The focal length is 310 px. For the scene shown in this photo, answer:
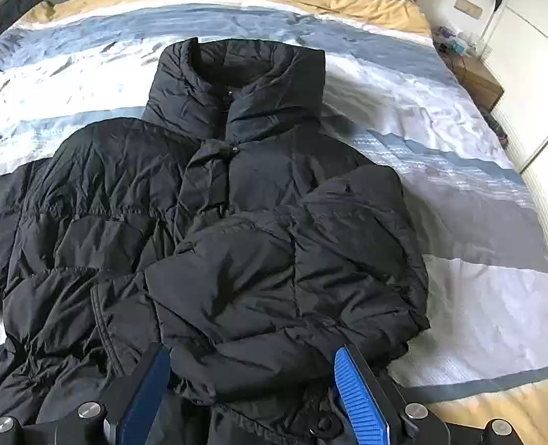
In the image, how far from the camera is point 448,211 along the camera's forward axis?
17.57 inches

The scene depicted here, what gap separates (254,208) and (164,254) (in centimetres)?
11.6

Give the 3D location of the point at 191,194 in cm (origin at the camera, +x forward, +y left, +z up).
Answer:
(35.8, 9.5, 3.4)

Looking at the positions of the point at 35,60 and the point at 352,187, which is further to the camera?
the point at 35,60

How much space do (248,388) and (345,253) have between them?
142 mm

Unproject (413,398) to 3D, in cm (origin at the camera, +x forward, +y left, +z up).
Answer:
(28.5, -16.0, -18.8)

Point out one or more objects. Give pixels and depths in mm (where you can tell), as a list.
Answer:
- striped duvet (473, 286): 378 mm
- nightstand (479, 77): 1109 mm
- black puffer jacket (194, 224)

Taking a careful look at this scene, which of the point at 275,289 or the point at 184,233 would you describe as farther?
the point at 184,233

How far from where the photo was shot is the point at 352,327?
0.828 feet

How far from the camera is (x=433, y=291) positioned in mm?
359

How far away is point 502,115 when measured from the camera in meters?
1.170

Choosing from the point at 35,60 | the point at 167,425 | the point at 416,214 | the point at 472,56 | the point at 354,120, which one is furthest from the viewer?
the point at 472,56

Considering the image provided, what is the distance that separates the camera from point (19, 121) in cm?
45.8

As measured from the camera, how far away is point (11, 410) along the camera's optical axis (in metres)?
0.174

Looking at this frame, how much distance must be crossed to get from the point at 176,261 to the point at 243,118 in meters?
0.239

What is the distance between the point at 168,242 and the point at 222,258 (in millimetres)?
99

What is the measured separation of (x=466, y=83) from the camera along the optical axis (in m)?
1.137

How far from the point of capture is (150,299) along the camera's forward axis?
25.3cm
